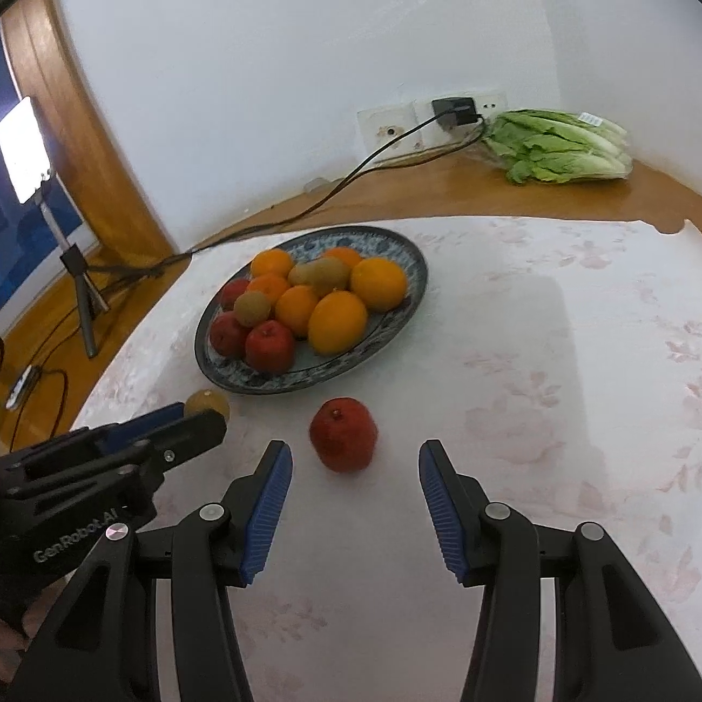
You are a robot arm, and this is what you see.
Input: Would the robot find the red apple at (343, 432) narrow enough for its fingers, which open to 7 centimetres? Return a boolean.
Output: True
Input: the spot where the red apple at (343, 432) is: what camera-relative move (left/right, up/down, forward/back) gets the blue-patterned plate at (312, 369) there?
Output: 2.0 centimetres right / 2.5 centimetres down / 6.0 centimetres back.
